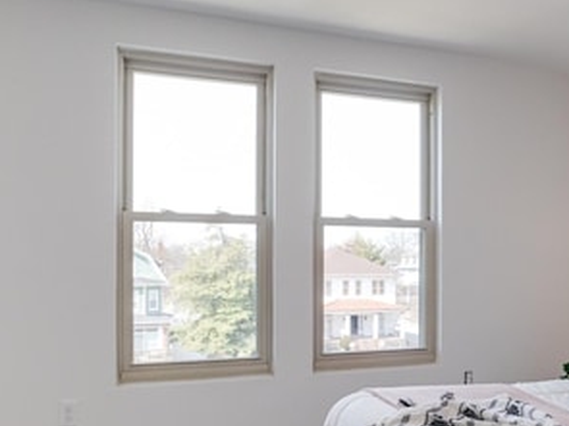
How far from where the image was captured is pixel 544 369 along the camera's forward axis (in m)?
3.53

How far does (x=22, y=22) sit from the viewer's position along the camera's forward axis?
3.08 metres

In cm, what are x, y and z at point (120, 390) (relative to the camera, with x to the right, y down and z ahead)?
(-80, 89, 302)

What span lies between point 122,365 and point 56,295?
468 mm

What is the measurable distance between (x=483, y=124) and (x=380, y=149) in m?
0.68

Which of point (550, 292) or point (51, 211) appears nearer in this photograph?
point (51, 211)

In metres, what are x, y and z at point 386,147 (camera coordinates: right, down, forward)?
(0.64, -0.39, 3.56)

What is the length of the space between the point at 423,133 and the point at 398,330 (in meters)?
1.23

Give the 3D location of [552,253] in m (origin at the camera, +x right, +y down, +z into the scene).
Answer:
(1.77, 0.26, 3.62)

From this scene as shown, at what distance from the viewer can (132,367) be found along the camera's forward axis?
10.3 feet

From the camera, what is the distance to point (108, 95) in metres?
3.14

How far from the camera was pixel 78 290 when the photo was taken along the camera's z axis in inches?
119

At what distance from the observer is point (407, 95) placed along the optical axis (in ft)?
11.8

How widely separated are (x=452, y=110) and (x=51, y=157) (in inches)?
86.7

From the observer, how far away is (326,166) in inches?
135

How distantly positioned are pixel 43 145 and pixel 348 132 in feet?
5.17

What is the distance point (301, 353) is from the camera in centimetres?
322

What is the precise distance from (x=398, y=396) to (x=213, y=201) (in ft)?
5.45

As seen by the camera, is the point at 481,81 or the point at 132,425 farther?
the point at 481,81

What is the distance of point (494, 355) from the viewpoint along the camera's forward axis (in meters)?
3.47
